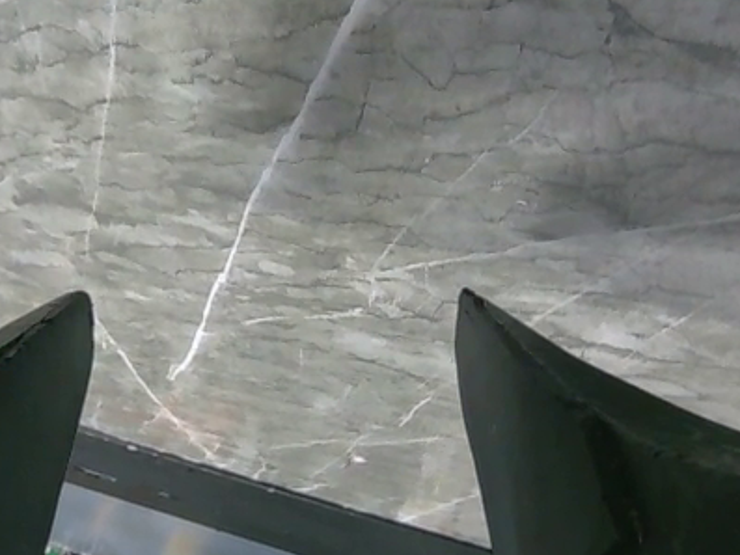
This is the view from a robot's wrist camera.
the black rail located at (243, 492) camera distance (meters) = 0.395
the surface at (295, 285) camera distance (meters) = 0.202
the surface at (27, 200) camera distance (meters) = 0.201
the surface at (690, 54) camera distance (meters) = 0.114
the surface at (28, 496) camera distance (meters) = 0.113
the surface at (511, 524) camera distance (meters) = 0.115
